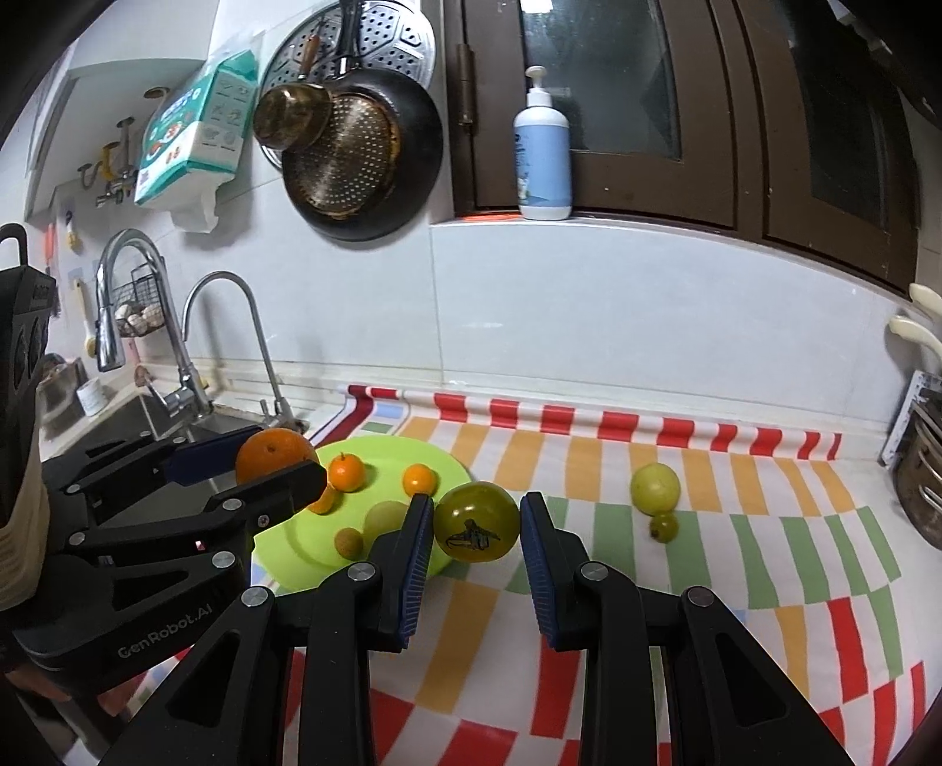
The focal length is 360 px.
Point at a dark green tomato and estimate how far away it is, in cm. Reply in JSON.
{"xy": [477, 522], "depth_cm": 11.2}
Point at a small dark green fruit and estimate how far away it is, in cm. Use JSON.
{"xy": [664, 527], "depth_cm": 27.4}
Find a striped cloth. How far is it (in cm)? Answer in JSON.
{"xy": [766, 566], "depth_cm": 23.0}
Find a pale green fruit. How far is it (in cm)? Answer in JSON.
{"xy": [655, 486], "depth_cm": 29.6}
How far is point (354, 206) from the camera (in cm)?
34.9
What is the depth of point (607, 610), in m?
0.06
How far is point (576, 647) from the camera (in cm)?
6.5
